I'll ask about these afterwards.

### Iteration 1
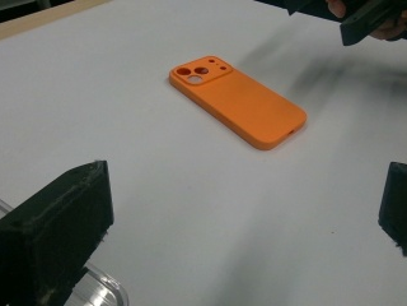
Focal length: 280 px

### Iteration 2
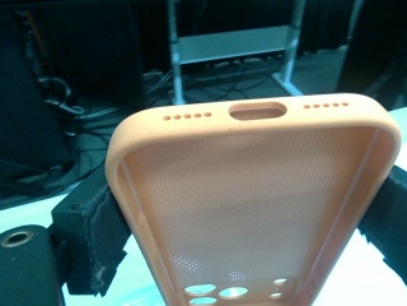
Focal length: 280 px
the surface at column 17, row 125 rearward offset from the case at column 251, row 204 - 101.0cm
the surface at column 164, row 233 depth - 9.2cm
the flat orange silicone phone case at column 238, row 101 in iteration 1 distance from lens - 27.9cm
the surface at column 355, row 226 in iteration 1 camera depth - 19.9cm
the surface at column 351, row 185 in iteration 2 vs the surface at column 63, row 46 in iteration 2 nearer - the surface at column 351, row 185 in iteration 2
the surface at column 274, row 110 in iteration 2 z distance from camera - 6.4cm
